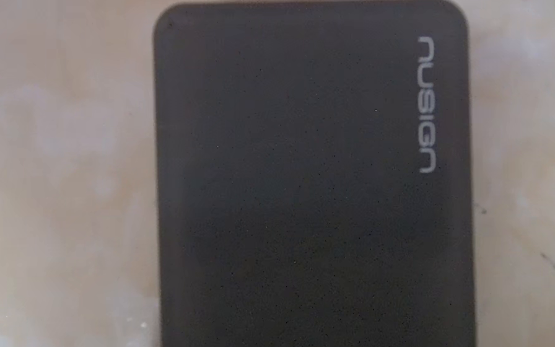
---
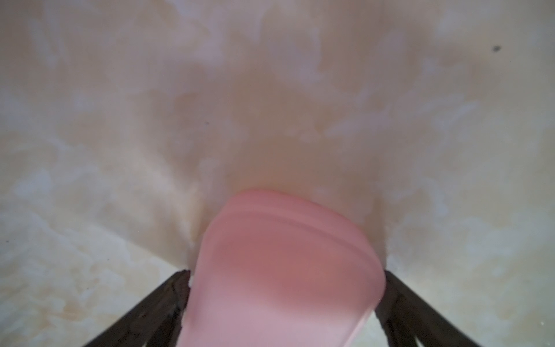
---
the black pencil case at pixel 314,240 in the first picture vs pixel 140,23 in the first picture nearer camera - The black pencil case at pixel 314,240 in the first picture
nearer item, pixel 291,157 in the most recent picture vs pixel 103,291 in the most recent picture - Pixel 291,157 in the most recent picture
